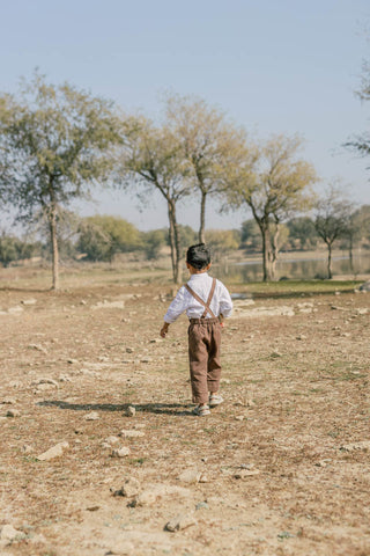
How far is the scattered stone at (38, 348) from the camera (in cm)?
951.6
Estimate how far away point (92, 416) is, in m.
5.117
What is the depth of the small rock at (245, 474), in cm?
347.1
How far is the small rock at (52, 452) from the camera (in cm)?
407.8
